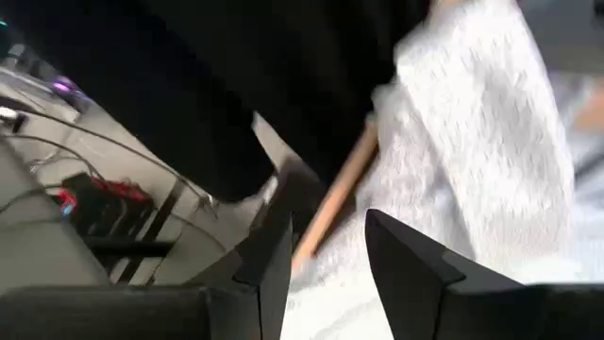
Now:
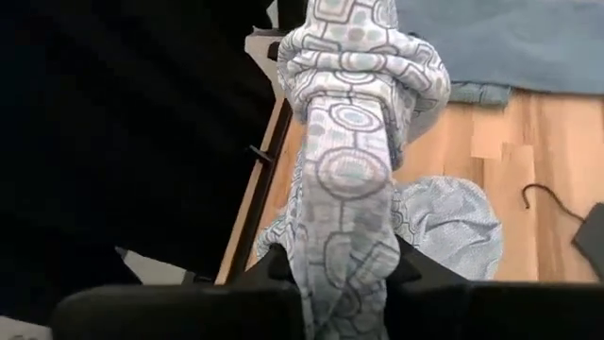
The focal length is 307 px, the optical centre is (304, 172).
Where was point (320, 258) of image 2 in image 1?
moved
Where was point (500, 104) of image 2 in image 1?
out of view
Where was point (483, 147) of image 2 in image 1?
out of view
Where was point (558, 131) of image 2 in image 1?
out of view
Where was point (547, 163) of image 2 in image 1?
out of view
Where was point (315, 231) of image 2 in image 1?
moved
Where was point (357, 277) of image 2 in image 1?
moved
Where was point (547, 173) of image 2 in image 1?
out of view
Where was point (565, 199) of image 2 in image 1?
out of view
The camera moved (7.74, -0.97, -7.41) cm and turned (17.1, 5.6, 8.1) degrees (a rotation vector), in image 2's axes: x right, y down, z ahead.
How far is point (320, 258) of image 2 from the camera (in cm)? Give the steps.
Same point in image 1: it moved, so can't triangulate
Depth ~ 6.3 cm
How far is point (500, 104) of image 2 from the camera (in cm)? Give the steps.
Same point in image 1: out of view, so can't triangulate
Depth ~ 51.8 cm
